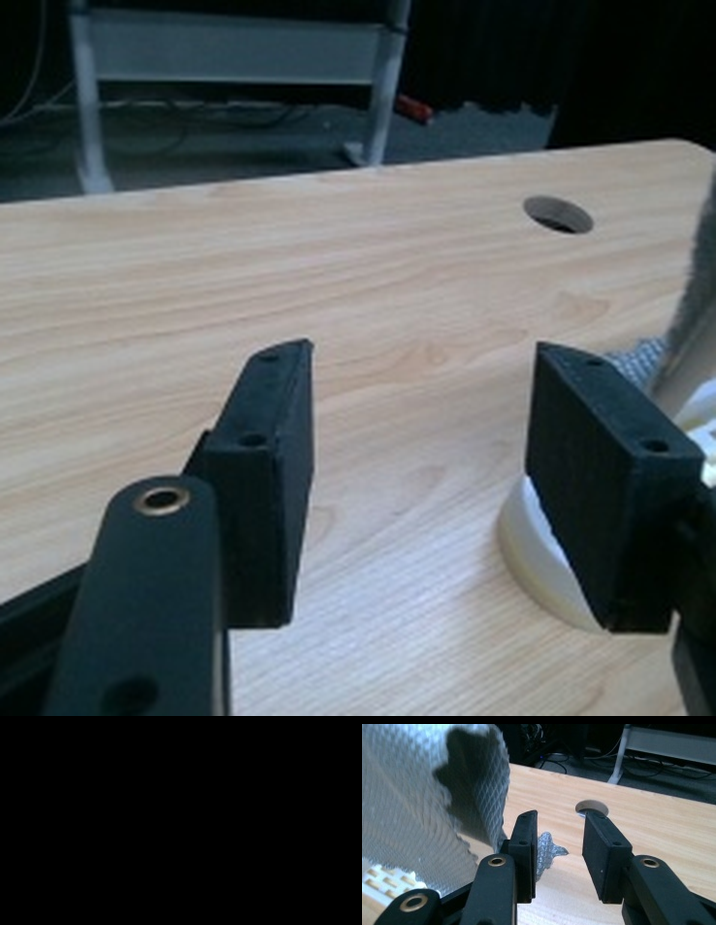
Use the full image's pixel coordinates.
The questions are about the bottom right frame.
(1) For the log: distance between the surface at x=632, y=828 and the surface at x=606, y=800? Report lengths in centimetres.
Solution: About 6.9cm
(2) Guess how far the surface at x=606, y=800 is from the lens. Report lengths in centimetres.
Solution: About 33.3cm
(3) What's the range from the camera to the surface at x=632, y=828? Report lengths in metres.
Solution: About 0.284m
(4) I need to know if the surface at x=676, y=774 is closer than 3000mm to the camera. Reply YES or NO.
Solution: YES
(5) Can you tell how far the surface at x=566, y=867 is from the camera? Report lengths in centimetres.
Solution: About 24.1cm
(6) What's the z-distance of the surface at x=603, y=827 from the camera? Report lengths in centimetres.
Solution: About 8.9cm
